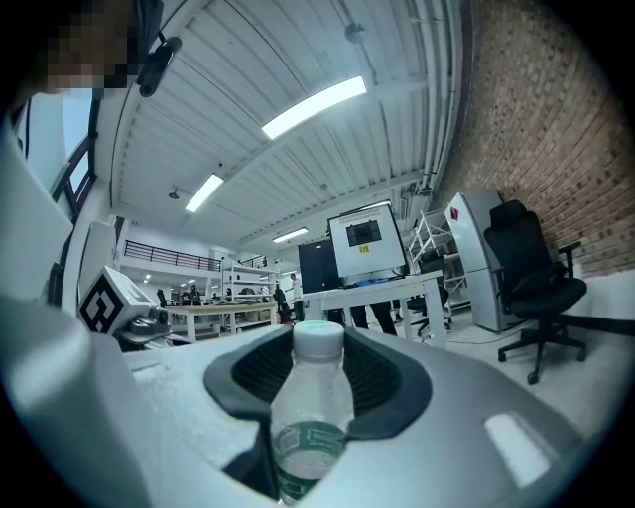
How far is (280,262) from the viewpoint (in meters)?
5.19

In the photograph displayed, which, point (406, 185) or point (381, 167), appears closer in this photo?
point (381, 167)

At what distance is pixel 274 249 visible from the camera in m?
5.19

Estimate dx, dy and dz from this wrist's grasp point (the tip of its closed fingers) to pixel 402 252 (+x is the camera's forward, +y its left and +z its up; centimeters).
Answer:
(68.1, -48.1, 5.6)

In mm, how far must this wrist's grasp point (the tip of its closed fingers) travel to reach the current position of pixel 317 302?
555

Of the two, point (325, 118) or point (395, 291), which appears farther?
point (325, 118)

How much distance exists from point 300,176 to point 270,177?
0.55 m

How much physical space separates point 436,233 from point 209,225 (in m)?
5.47

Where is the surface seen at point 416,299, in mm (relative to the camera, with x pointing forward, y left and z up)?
(1936, -1438, -685)

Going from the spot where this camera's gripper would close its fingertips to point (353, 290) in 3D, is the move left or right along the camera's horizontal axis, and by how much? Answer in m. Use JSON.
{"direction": "right", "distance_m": 0.149}

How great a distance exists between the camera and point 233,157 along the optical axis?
6.236 feet

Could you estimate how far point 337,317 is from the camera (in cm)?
241.0

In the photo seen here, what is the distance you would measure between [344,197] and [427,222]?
71.71 inches

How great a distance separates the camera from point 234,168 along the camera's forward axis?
2082 millimetres

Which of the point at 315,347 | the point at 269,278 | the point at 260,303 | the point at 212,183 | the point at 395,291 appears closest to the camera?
the point at 315,347

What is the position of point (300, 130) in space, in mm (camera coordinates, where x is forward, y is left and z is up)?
(1557, 241, 1543)

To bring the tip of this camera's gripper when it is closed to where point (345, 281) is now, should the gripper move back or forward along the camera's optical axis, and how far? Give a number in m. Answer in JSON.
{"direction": "forward", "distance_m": 0.773}

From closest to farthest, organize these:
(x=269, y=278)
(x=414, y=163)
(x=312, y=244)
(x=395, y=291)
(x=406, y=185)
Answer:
(x=395, y=291)
(x=312, y=244)
(x=414, y=163)
(x=406, y=185)
(x=269, y=278)

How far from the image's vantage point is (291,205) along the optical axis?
343.3 cm

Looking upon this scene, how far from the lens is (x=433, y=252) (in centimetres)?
207.0

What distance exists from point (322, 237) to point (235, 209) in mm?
2920

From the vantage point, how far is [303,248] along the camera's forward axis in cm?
132.6

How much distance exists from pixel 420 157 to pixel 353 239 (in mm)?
2852

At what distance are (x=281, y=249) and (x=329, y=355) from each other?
530.2 centimetres

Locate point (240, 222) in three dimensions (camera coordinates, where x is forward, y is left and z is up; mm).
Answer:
(3735, 2137, 825)

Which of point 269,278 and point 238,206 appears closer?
point 238,206

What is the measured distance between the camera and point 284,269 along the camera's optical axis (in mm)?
5098
